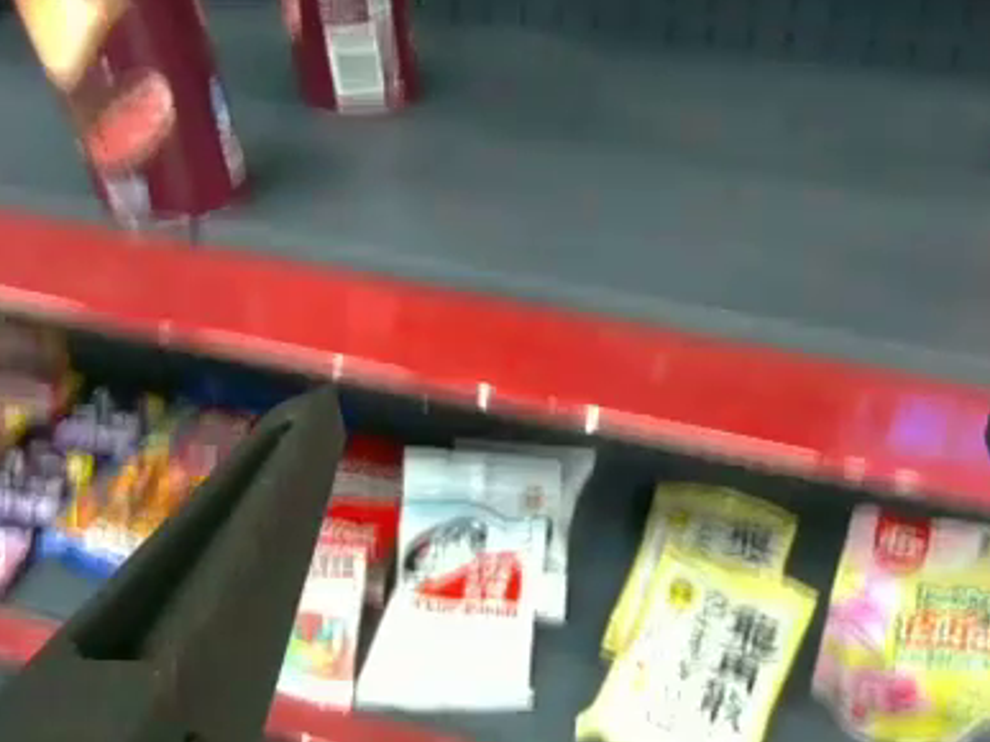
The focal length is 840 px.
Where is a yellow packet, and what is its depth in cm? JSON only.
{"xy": [691, 686], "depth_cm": 65.0}
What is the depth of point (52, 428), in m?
0.867
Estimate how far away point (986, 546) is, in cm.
53.7
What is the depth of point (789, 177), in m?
0.411
